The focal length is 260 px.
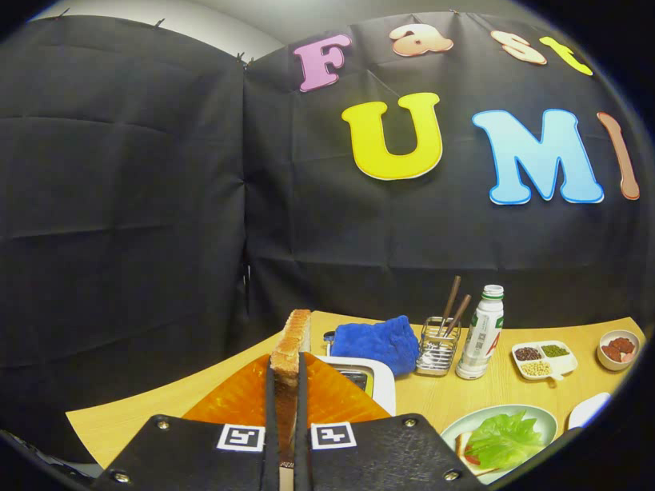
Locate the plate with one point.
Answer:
(529, 413)

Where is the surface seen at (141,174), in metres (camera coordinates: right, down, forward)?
(-0.515, -0.239, 0.578)

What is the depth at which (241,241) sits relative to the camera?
94.3cm

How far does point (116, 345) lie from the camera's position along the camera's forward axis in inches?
19.52

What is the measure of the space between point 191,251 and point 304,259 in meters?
0.367

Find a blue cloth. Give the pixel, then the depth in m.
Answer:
[377, 342], 0.449 m

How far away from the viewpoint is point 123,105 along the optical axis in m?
0.479

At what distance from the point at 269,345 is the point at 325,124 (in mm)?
778

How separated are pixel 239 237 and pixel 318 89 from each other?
0.704 m

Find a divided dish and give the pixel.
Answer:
[541,358]

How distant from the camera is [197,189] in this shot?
75.8cm

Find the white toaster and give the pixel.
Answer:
(371, 378)

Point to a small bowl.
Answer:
(617, 349)

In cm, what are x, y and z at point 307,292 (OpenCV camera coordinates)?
(-6.3, 17.6, 84.7)

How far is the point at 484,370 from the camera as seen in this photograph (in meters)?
0.371

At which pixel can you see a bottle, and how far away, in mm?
(481, 334), 367 mm

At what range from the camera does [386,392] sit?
175mm

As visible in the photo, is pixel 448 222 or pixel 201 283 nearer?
pixel 448 222

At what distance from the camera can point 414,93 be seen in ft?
2.080

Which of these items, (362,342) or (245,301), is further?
(245,301)

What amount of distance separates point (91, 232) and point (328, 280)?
2.303ft

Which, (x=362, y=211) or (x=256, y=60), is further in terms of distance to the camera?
(x=256, y=60)

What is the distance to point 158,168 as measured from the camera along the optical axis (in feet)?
2.060
